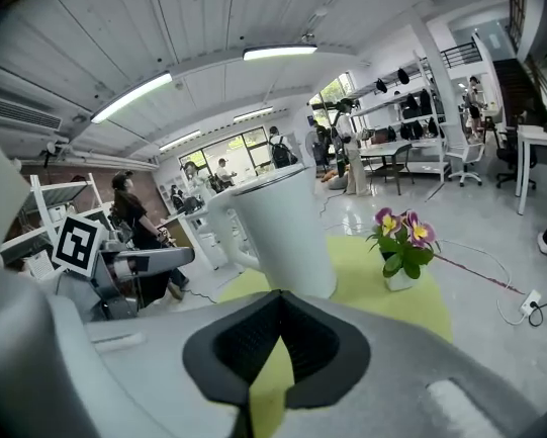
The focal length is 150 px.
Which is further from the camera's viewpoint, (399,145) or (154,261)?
(399,145)

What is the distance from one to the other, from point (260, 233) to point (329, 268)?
0.475ft

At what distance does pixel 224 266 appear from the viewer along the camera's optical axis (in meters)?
1.86

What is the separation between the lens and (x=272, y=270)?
0.26 meters

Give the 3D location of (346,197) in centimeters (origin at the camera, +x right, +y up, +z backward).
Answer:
(122.8, 36.1, -241.0)

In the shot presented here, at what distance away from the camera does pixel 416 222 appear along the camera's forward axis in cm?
17.1

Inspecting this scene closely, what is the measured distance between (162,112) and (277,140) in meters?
2.48

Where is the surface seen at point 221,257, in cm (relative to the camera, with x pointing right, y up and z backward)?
(-74.0, -54.9, -211.1)

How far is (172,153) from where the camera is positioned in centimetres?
423.1

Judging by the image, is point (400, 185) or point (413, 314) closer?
point (413, 314)

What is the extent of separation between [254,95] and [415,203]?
13.652ft

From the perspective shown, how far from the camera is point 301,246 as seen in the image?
0.23 meters

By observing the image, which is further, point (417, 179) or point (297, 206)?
point (417, 179)

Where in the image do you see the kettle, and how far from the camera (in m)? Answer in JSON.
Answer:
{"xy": [281, 232], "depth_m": 0.219}

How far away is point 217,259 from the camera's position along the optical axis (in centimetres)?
210.3

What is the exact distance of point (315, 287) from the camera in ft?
0.83

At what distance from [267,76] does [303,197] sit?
3813 millimetres

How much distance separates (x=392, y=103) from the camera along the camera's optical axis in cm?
191.5
